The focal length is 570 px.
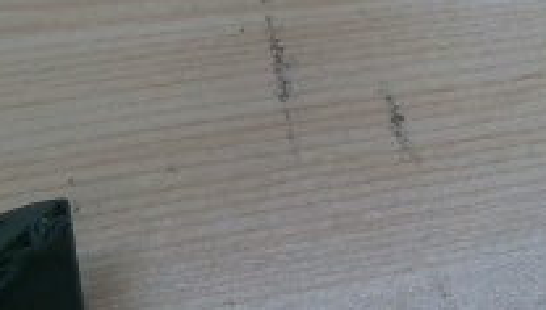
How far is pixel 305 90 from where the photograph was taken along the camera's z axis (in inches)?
4.66

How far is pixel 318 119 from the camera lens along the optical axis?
0.12m

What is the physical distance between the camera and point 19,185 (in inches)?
4.35

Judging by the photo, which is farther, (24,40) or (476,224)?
(24,40)

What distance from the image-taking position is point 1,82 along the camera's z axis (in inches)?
4.83

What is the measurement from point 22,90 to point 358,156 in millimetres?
71

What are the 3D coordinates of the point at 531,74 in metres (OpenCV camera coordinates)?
(0.054, -0.017, 0.118)

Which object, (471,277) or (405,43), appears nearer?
(471,277)

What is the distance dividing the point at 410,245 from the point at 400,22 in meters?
0.05

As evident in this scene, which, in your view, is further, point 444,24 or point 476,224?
point 444,24

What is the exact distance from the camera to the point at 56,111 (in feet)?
0.39

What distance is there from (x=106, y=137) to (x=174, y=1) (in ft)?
0.12

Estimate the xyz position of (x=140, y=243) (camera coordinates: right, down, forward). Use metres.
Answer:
(-0.024, 0.016, 0.103)

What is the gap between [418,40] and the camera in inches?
4.87

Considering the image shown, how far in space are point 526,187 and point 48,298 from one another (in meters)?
0.08

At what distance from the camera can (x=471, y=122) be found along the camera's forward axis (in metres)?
0.11

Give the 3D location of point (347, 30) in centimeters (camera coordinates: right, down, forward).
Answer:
(1.7, -2.7, 12.6)

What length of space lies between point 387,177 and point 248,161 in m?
0.03

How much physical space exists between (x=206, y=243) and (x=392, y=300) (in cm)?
3.4

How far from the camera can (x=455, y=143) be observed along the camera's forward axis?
0.362ft

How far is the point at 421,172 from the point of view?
0.354 ft
